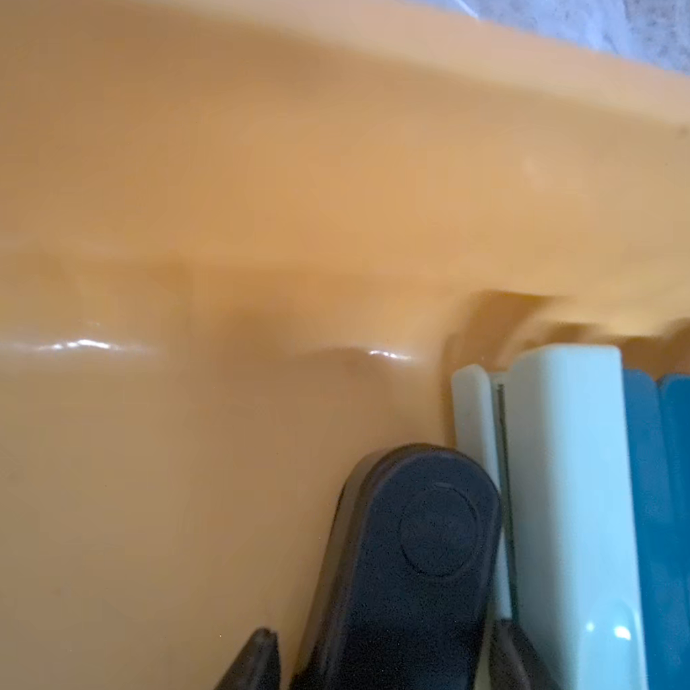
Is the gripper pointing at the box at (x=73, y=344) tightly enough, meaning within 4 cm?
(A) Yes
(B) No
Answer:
B
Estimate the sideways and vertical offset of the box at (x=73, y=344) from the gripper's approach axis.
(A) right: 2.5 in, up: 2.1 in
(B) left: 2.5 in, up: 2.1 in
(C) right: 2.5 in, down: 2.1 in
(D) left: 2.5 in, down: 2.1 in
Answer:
B
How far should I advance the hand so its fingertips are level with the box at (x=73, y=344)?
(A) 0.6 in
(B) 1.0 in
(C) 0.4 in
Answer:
B
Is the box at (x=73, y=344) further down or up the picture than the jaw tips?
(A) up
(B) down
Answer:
A
